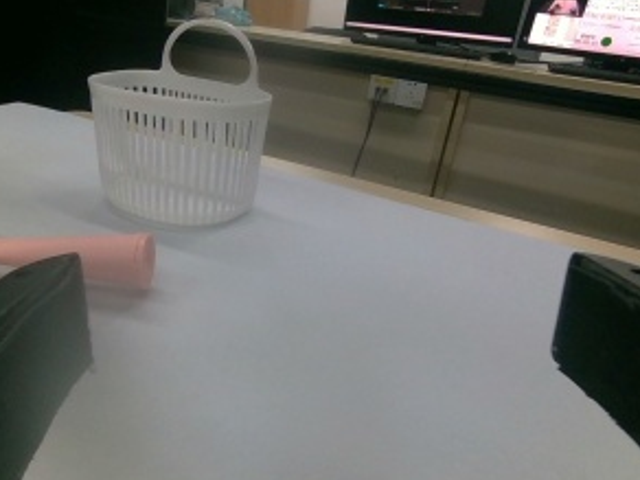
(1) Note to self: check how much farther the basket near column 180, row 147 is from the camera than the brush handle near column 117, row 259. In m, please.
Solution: That's about 0.070 meters.
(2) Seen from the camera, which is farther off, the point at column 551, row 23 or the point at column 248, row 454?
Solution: The point at column 551, row 23 is the more distant one.
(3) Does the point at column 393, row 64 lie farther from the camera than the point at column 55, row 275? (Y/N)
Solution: Y
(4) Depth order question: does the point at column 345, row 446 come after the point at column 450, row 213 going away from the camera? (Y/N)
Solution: N
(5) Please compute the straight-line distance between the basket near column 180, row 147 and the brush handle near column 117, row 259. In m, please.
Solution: Estimated: 0.102 meters.
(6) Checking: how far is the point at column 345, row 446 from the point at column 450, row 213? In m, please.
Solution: They're about 0.394 meters apart.
